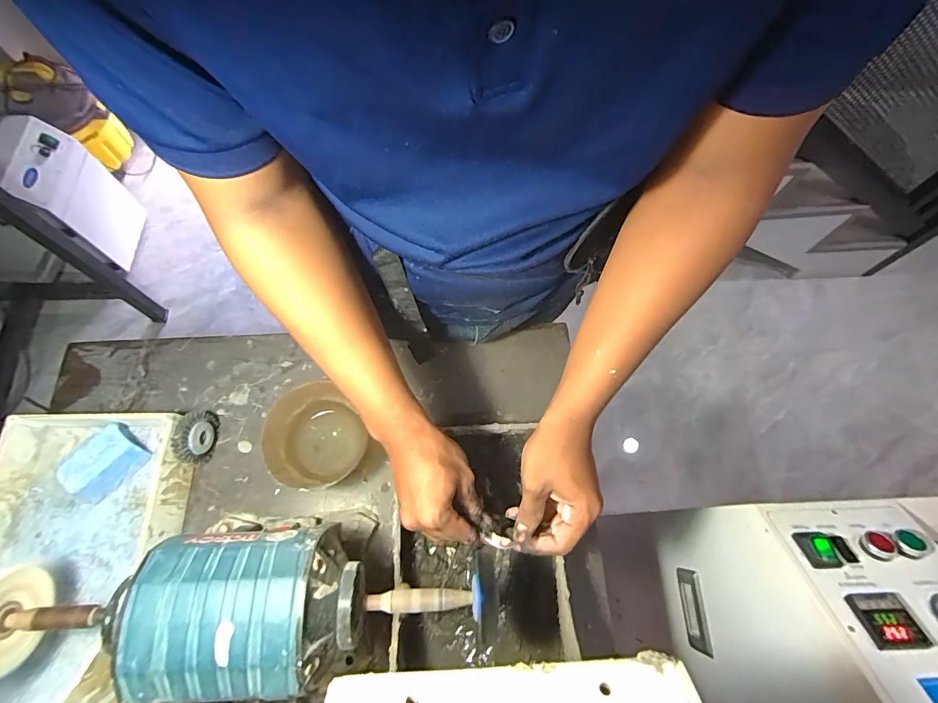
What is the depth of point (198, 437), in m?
0.549
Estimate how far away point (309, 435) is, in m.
0.511
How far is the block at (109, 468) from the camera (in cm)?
54.6
